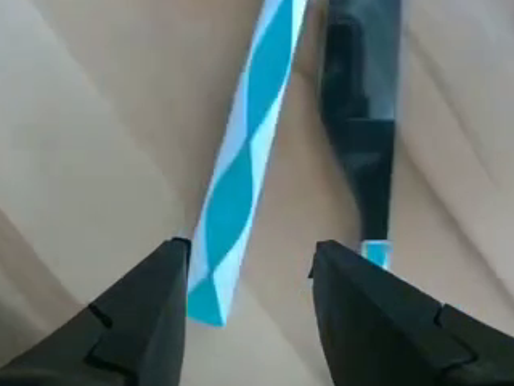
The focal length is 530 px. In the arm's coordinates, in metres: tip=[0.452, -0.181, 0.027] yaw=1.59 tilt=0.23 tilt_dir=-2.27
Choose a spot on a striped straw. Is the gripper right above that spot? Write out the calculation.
Striped straw: pixel (254, 86)
Where the gripper would land: (268, 227)
Offset right in the picture ≈ -0.004 m
Offset up in the picture ≈ 0.036 m
Picture right, in the arm's axes = (cos(yaw), sin(yaw)) = (cos(1.59), sin(1.59)) = (-0.019, 1.000)
Picture up, in the arm's axes = (-sin(yaw), cos(yaw)) = (-1.000, -0.019)
Move = offset right × picture right + offset up × picture up = -0.004 × (-0.019, 1.000) + 0.036 × (-1.000, -0.019) = (-0.036, -0.005) m
Target = tip + move = (0.452, -0.181) + (-0.036, -0.005) = (0.416, -0.186) m
Distance to move = √((-0.036)² + (-0.005)²) = 0.036 m
Lined up (within 0.02 m)? 0.036 ≥ 0.02, so no
